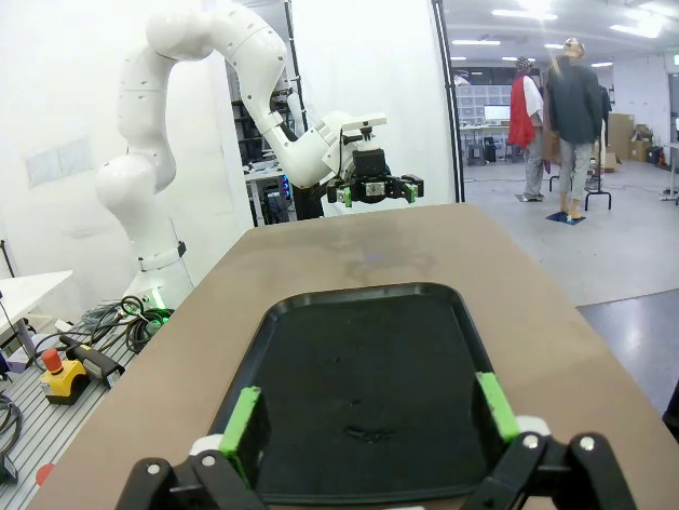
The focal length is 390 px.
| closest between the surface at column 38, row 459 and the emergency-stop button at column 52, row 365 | surface at column 38, row 459 |
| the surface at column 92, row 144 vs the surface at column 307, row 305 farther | surface at column 92, row 144 |
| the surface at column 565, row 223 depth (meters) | 3.234 |
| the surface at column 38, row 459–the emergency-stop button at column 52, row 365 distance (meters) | 0.189 |
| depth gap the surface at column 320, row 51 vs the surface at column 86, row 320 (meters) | 1.244 |
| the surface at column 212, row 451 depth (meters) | 0.094 |
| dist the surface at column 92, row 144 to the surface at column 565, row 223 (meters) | 3.822 |
